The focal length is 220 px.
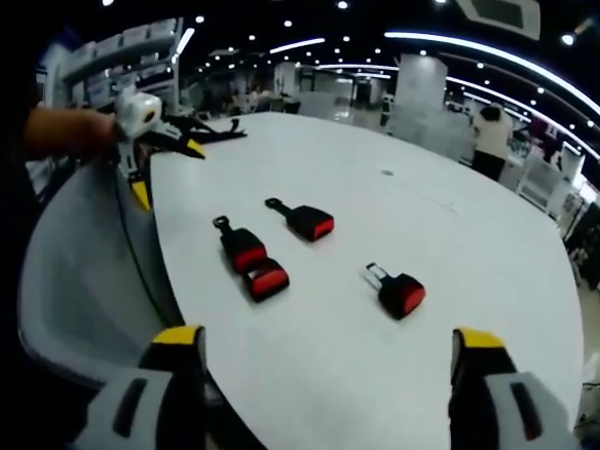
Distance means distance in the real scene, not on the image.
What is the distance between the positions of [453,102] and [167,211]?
600.0cm

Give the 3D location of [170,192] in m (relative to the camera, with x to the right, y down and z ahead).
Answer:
(-0.347, -0.089, 0.503)

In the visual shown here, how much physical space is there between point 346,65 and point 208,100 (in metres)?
3.83

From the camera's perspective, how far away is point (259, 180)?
543mm

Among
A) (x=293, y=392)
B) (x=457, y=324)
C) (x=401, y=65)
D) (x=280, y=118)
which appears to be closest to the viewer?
(x=293, y=392)

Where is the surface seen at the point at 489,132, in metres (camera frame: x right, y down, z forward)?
(2.050, -1.086, 1.553)

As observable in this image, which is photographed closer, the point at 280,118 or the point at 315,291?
the point at 315,291

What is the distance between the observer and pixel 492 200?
54.1 cm

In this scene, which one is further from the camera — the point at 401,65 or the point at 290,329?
the point at 401,65

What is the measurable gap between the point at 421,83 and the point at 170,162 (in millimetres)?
5397

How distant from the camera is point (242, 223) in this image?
389 millimetres

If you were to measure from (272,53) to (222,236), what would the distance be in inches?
265.16

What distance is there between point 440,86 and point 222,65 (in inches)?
218.43

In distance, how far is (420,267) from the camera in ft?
0.99

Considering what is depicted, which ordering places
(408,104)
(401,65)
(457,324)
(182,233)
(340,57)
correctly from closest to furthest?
(457,324)
(182,233)
(408,104)
(401,65)
(340,57)

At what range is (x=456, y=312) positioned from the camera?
227 mm

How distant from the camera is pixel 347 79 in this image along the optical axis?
471.7cm

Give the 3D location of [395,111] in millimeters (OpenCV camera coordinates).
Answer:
(1034, -1299, 2046)

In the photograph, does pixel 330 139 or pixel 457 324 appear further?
pixel 330 139

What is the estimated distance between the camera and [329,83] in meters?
4.88

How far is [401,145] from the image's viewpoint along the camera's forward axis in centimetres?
97.8

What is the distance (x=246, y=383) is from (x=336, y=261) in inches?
8.20

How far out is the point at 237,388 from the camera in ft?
0.54
